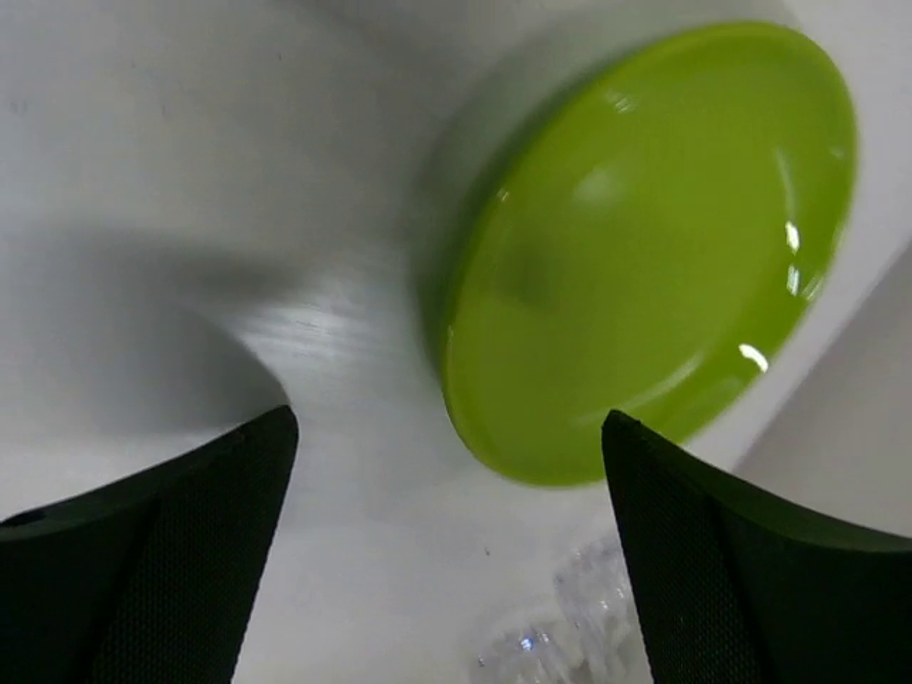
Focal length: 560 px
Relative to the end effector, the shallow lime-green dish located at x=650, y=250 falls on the right.
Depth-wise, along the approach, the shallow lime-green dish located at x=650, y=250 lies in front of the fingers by 48 millimetres.
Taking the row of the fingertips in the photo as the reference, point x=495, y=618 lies below it.
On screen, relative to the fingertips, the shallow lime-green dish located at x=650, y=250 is higher.
